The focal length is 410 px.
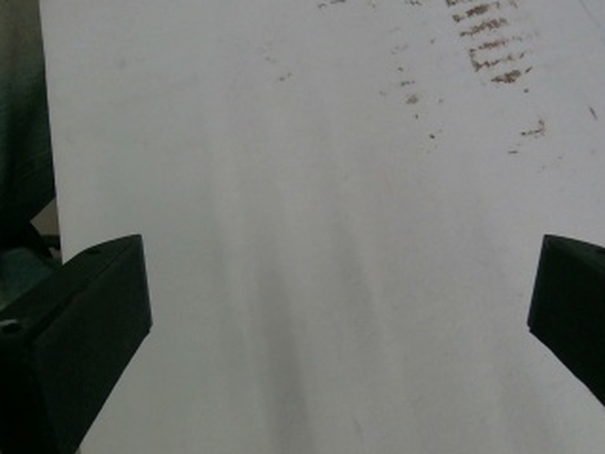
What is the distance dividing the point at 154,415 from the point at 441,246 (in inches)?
5.79

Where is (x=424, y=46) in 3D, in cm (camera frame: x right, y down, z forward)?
(6.7, -9.9, 22.4)

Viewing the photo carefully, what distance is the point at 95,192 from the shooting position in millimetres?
199

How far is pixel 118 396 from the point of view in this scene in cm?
17.4

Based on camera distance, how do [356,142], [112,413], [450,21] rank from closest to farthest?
[112,413] < [356,142] < [450,21]

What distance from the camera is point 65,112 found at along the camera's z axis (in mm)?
210

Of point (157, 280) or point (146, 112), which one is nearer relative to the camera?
point (157, 280)

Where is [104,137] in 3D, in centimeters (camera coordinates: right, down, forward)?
(-10.0, -4.5, 20.7)

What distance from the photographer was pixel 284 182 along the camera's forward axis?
20.1 cm

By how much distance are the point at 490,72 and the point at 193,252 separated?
18.1 cm

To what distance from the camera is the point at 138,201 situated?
0.198 m

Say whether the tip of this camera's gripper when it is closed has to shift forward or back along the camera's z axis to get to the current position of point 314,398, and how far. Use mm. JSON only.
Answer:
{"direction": "forward", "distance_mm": 62}

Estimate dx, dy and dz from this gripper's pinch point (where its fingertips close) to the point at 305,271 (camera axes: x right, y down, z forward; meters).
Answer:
(-0.007, 0.014, 0.077)

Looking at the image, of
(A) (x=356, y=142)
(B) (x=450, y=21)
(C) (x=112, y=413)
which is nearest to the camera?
(C) (x=112, y=413)

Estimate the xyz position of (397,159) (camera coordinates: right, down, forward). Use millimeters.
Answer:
(48, -34, 205)

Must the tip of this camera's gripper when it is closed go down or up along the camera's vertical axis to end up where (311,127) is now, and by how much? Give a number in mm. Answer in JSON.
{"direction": "up", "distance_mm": 57}

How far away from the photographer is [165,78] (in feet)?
0.709

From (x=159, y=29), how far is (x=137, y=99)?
0.044 meters

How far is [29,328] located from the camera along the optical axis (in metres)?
0.060

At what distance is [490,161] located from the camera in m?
0.206

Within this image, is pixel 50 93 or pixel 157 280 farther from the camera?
pixel 50 93

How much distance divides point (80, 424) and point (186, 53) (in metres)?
0.199

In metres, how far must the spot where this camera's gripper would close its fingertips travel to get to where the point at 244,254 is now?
0.087

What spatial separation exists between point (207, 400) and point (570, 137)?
0.714ft

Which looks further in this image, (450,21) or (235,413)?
(450,21)

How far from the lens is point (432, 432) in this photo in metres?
0.172

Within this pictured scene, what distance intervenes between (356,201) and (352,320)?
0.056m
